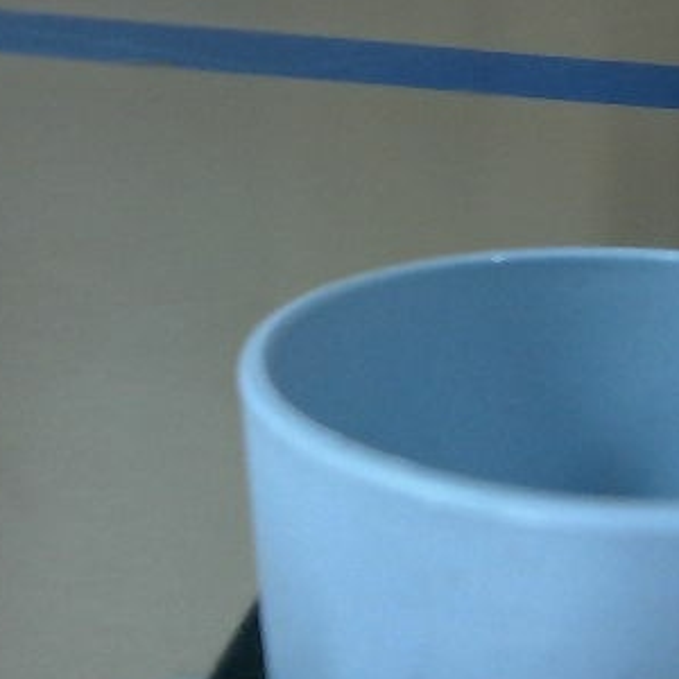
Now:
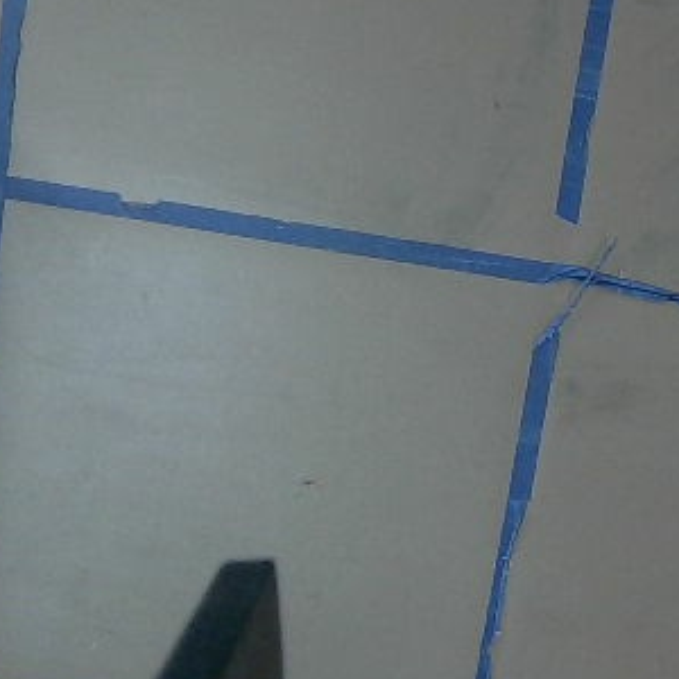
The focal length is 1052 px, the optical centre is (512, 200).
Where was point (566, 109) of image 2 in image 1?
out of view
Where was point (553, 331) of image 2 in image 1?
out of view
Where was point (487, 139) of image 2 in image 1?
out of view
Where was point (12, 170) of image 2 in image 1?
out of view
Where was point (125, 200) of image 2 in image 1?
out of view
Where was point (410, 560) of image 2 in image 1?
out of view
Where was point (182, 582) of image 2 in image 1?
out of view
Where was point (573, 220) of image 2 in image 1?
out of view
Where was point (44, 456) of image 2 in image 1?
out of view
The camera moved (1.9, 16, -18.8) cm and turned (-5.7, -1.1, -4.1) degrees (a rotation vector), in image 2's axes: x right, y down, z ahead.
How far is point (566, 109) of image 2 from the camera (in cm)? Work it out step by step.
In image 1: out of view, so can't triangulate
Depth by eye ≈ 44.1 cm
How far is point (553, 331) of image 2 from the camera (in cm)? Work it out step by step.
In image 1: out of view, so can't triangulate
Depth by eye ≈ 45.1 cm
